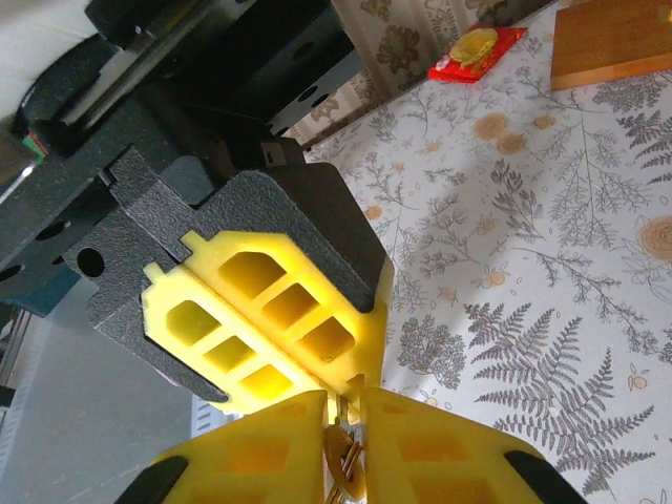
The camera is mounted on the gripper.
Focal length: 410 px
Q: Along the viewing direction, how far away is point (23, 226)? Measure in inches. Answer in a sentence.
A: Relative to the camera, point (23, 226) sits at a depth of 3.1 inches.
Q: Relative to the camera, is point (637, 265) farther off than point (223, 375)?
A: Yes.
Q: Give me the depth of point (243, 463). Measure in inches. Answer in a sentence.
A: The camera sees point (243, 463) at a depth of 2.8 inches.
Q: How far away from the viewer does point (57, 356) sit? Measure in inches. Answer in a sentence.
A: Measured from the camera, point (57, 356) is 25.7 inches away.
Q: Distance from point (23, 226) to point (57, 356)? Measure in inches. Answer in a sentence.
A: The direct distance between point (57, 356) and point (23, 226) works out to 28.2 inches.
Q: Tell me the distance from the viewpoint to point (379, 101). Measure in inches. Answer in a sentence.
A: In camera coordinates, point (379, 101) has a depth of 26.0 inches.
Q: what's the real distance point (223, 375) to point (243, 463)
Measure in inches. Answer in a sentence.
A: distance from point (223, 375) to point (243, 463) is roughly 1.0 inches
